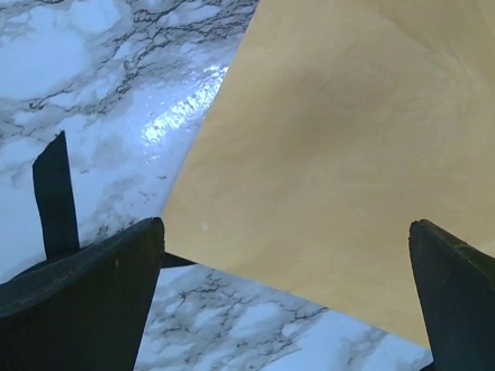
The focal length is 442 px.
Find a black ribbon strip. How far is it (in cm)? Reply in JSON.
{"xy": [53, 195], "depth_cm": 30.8}
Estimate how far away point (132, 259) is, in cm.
12.4
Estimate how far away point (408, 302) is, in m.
0.334
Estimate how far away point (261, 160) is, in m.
0.291
